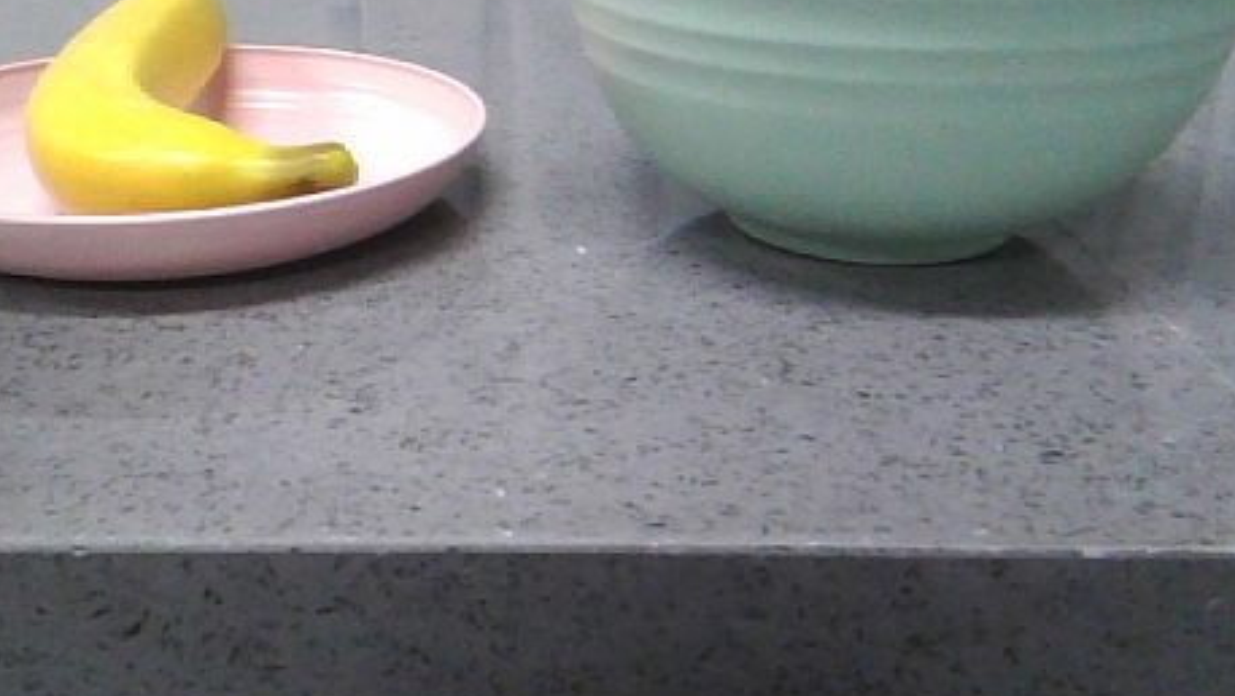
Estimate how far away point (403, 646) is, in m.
0.259
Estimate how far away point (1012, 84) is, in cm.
30.7
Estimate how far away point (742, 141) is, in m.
0.334
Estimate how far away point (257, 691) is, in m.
0.263
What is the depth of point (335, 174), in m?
0.349
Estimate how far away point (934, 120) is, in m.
0.312
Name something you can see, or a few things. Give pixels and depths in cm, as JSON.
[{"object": "yellow banana", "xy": [111, 125], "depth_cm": 35.8}, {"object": "green bowl", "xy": [839, 60], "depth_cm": 30.8}]
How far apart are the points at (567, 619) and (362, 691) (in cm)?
4.4
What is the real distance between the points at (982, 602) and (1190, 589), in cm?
3.9
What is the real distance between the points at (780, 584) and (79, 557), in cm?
13.3
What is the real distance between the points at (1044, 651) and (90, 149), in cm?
26.4
